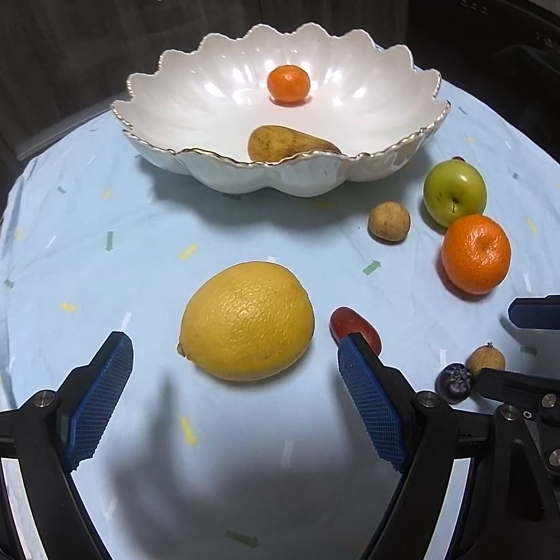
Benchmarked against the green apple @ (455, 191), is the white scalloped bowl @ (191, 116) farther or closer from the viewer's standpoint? Farther.
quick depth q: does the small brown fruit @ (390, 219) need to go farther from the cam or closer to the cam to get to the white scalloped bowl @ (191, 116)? Farther.
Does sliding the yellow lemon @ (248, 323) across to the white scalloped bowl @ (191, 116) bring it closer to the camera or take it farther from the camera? Farther.
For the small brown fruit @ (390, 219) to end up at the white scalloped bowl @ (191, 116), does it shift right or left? Left.
